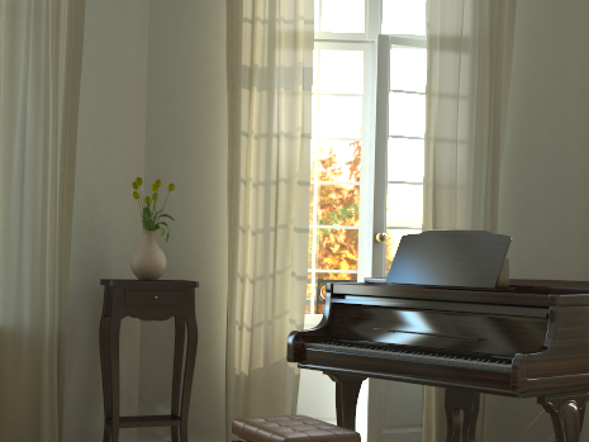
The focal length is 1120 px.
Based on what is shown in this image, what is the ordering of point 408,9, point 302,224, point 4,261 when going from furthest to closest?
point 408,9 → point 302,224 → point 4,261

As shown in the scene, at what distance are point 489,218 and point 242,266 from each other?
1534 mm

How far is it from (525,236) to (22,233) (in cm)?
300

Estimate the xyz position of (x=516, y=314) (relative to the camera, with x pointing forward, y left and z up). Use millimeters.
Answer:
(4890, -978, -414)

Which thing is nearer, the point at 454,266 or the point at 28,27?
the point at 454,266

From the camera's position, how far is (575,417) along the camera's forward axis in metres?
4.82

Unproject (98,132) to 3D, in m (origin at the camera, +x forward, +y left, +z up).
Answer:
(6.98, 1.18, 0.53)

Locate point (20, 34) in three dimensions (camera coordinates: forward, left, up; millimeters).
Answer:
(6462, 1505, 1031)

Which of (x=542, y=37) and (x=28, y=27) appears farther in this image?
(x=542, y=37)

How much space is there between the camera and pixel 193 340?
6.73 metres

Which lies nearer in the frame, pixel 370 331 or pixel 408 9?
pixel 370 331

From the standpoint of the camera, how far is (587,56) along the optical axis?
697cm

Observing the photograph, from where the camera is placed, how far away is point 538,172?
6.97 meters

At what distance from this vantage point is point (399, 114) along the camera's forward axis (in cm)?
714

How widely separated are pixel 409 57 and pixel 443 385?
2850 mm

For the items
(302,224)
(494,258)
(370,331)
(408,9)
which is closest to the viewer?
(494,258)

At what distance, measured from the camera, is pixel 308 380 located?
7.36 metres

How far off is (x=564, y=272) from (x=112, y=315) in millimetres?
2766

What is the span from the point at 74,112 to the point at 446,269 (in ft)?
8.32

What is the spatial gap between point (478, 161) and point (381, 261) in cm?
87

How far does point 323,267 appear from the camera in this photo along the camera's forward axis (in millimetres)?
7389

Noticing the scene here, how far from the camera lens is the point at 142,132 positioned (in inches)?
283

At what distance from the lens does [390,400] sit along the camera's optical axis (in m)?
7.07
